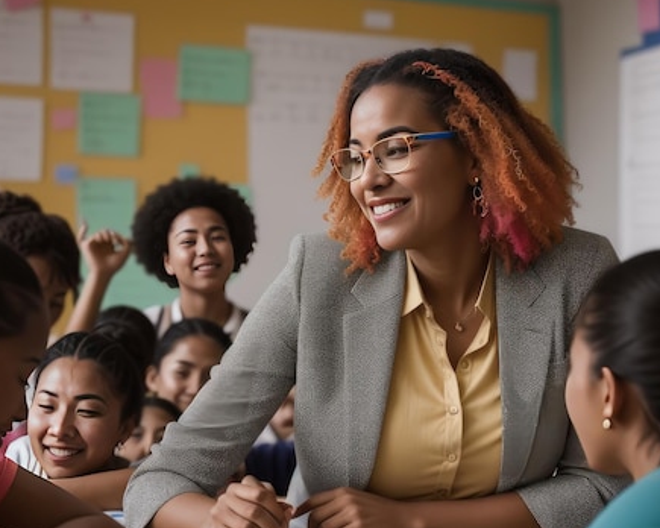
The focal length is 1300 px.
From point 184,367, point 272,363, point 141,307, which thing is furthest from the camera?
point 141,307

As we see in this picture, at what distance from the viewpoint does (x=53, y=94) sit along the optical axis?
475cm

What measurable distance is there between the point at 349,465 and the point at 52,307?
4.62ft

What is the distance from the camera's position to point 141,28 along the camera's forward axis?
4915mm

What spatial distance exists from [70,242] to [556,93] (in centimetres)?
299

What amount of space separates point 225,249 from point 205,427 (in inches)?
60.7

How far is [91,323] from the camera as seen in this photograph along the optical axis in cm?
346

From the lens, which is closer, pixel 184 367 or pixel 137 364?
pixel 137 364

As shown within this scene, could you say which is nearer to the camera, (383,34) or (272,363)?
(272,363)

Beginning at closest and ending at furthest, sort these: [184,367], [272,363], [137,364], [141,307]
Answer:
[272,363] < [137,364] < [184,367] < [141,307]

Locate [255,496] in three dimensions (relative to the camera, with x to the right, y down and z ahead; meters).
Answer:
(-0.09, 0.30, 1.65)

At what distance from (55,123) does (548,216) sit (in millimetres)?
3073

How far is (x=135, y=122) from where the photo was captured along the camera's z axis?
487cm

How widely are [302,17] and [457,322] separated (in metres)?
3.36

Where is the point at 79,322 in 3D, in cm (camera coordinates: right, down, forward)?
(-67, 16, 347)

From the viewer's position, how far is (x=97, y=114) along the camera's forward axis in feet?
15.8

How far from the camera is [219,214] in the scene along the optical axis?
345 cm

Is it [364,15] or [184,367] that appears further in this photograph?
[364,15]

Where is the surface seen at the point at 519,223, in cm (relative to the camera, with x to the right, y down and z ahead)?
(29, -6, 199)

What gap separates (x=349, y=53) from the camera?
5.28 metres

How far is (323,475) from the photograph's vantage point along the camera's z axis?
192 centimetres

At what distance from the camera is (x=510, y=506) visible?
1.84 m

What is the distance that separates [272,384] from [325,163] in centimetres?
42
